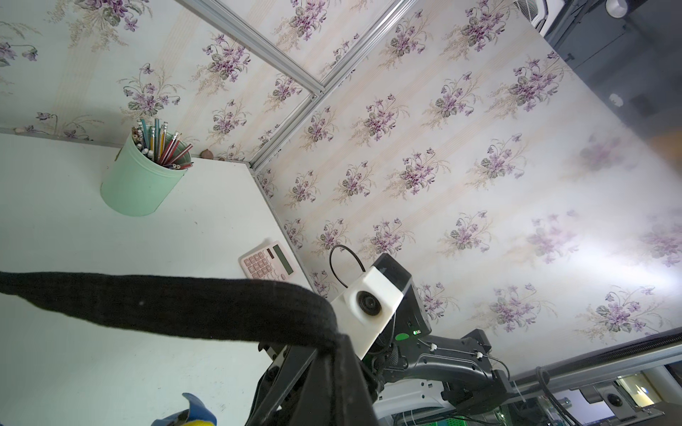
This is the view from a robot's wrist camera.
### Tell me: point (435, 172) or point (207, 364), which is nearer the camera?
point (207, 364)

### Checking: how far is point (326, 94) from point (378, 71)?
0.192 metres

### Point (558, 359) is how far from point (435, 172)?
0.564 metres

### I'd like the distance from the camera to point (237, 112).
0.745 metres

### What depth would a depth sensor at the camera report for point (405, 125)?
0.773 metres

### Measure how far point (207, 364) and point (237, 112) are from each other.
0.635 metres

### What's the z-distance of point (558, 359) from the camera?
0.626 metres

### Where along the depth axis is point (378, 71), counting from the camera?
0.791 metres

